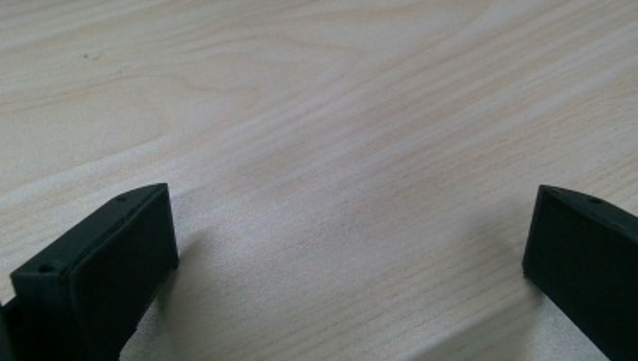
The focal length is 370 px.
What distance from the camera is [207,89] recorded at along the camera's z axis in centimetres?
12.3

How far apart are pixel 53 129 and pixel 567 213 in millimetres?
142

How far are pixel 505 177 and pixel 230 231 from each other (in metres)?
0.081

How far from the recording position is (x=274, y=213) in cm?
10.4

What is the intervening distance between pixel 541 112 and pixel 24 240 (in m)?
0.158

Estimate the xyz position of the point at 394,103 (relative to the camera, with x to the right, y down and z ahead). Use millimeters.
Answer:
(24, -25, 121)

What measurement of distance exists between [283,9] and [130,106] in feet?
0.215

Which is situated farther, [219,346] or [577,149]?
[577,149]

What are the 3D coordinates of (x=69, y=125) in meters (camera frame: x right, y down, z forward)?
(-0.079, -0.017, 0.117)

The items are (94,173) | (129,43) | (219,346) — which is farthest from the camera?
(129,43)

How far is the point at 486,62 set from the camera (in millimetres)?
129

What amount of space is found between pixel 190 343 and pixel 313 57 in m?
0.096

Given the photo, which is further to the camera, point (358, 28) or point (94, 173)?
point (358, 28)

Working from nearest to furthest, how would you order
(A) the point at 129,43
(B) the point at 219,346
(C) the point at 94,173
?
(B) the point at 219,346, (C) the point at 94,173, (A) the point at 129,43

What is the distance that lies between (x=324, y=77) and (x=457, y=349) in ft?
0.293

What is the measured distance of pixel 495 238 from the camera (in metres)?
0.101

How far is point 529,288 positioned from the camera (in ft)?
0.312

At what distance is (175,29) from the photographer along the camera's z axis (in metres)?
0.135

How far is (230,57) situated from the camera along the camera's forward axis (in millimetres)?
129

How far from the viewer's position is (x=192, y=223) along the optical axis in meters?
0.102

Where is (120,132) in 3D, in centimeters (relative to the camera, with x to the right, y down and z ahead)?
(-6.2, -1.5, 11.5)

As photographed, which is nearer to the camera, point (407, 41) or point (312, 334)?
point (312, 334)

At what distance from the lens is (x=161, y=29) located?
5.32 inches
